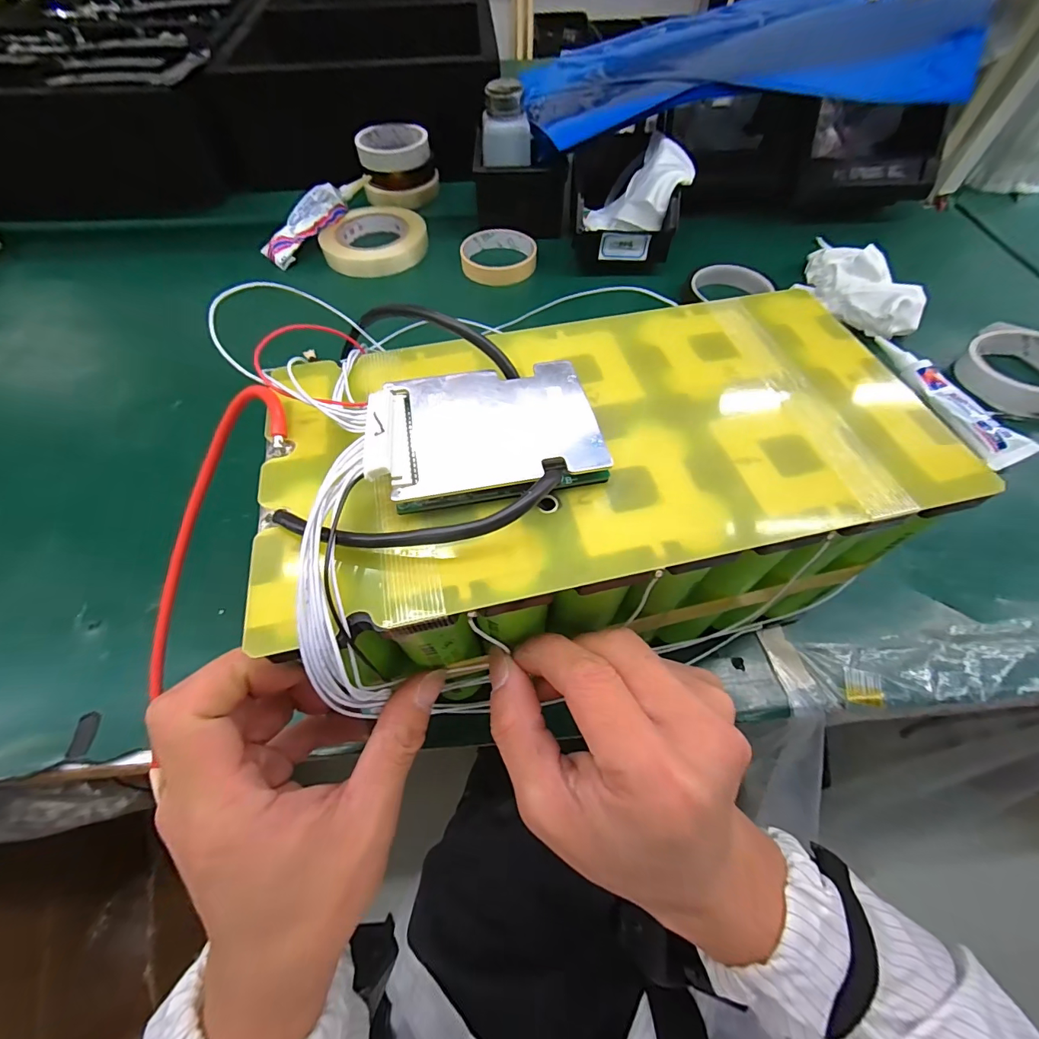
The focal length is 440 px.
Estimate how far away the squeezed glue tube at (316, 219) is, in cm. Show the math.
Edge pixels: (276, 266), (367, 175)
Actual size ≈ 15.1 cm
Apparent size = sqrt((367 - 276)^2 + (266 - 175)^2) = 129 px
Distance = focal length * actual size / apparent size = 440 * 15.1 / 129 = 51.5 cm
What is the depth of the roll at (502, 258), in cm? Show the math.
Edge pixels: (460, 257), (537, 257)
Actual size ≈ 8.9 cm
Apparent size = 537 - 460 = 77 px
Distance = focal length * actual size / apparent size = 440 * 8.9 / 77 = 50.9 cm
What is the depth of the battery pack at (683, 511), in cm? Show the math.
Edge pixels: (248, 590), (999, 474)
Actual size ≈ 35.0 cm
Apparent size = sqrt((999 - 248)^2 + (590 - 474)^2) = 760 px
Distance = focal length * actual size / apparent size = 440 * 35.0 / 760 = 20.3 cm
